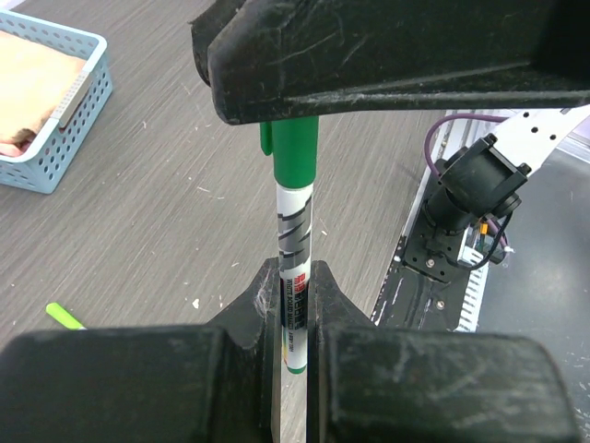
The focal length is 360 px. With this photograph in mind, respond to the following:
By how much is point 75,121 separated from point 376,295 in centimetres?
43.7

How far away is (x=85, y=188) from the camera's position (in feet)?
1.485

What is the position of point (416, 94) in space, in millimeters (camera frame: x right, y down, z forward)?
(24, -25, 71)

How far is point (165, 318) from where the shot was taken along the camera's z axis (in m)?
0.399

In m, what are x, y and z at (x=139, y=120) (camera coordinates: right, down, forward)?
(-0.223, -0.147, 0.514)

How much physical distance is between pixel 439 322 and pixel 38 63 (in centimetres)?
59.4

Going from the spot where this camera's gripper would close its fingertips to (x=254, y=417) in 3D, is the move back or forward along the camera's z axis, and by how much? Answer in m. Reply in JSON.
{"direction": "back", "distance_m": 0.083}

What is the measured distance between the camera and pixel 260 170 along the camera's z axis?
51.0 centimetres

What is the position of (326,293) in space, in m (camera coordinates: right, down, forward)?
(0.009, 0.020, 0.104)

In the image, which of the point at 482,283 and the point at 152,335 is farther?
the point at 482,283

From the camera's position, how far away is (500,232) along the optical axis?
0.433 meters

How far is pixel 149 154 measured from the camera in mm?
491

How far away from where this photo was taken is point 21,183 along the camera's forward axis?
0.421 metres

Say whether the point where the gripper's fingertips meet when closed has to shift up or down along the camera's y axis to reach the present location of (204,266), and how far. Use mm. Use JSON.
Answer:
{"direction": "down", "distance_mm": 35}

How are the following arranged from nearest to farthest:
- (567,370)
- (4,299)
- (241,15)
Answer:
1. (241,15)
2. (4,299)
3. (567,370)

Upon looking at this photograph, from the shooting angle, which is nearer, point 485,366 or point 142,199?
point 485,366

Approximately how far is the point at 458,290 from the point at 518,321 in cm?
8.6

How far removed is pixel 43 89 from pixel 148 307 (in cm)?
29.1

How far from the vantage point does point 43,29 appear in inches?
18.15

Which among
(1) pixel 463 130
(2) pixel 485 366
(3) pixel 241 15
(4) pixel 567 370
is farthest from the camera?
(1) pixel 463 130

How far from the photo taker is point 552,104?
0.074 meters

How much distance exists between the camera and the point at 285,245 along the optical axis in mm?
104

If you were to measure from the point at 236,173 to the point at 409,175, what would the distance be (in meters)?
0.261

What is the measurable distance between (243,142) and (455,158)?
287 mm

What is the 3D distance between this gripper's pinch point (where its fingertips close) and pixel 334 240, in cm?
33.3

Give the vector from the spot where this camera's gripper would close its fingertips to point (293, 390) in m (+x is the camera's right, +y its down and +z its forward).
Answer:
(0.000, 0.163, 0.238)
